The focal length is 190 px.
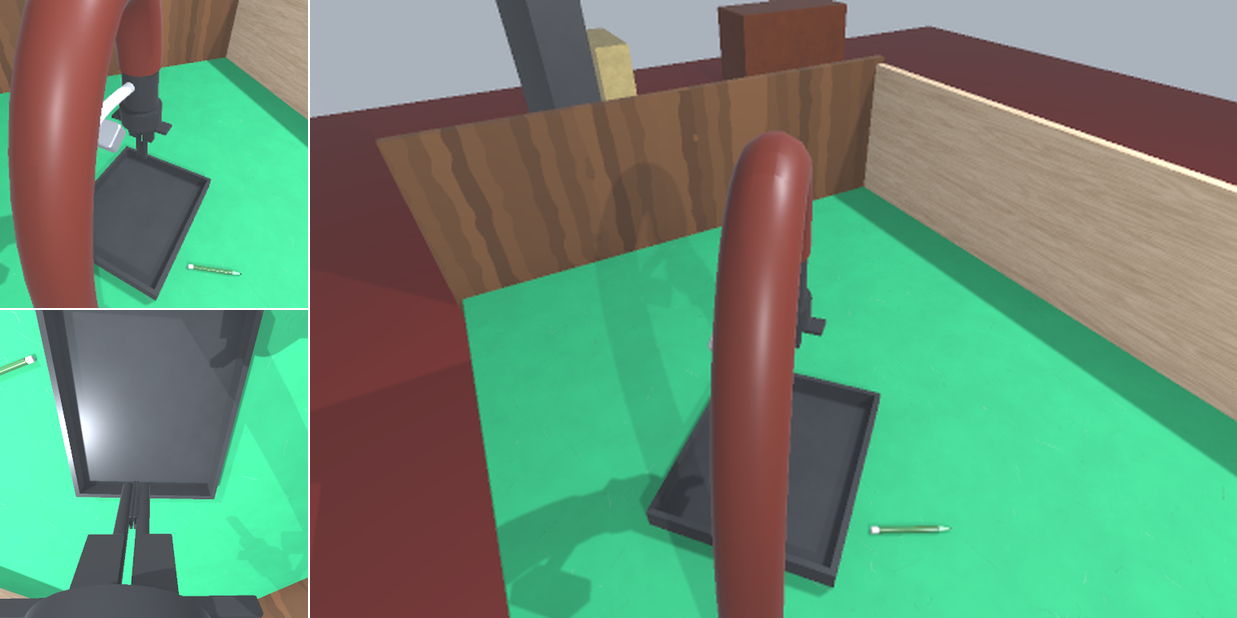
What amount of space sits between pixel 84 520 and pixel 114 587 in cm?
36.6

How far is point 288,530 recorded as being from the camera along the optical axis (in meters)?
0.408

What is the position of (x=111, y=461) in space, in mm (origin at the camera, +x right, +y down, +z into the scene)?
(-69, -5, 308)

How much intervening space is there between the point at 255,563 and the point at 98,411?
502 mm

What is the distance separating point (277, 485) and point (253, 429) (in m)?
0.130

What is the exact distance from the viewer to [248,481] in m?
0.338

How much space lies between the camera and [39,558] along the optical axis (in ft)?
1.439

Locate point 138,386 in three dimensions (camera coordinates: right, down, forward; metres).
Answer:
(-0.021, -0.104, 0.251)

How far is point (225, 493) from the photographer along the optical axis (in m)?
0.352

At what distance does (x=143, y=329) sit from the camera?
22.0cm

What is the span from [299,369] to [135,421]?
9.07 inches

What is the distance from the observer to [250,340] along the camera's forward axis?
206mm

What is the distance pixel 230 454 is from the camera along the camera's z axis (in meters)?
0.310

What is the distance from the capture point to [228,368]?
24.2cm

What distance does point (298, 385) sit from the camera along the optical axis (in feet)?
0.842

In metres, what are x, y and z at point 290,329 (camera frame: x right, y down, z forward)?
(0.163, -0.162, 0.225)
